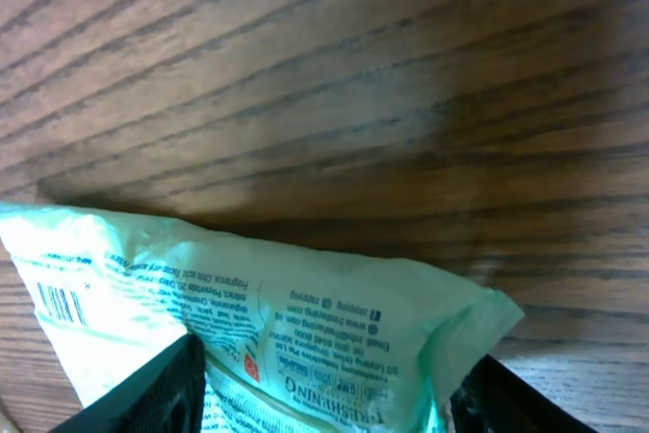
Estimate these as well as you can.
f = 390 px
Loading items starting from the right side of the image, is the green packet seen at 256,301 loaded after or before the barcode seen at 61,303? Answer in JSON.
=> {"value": "before"}
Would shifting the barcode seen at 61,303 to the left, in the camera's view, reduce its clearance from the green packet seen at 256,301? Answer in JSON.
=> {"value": "no"}
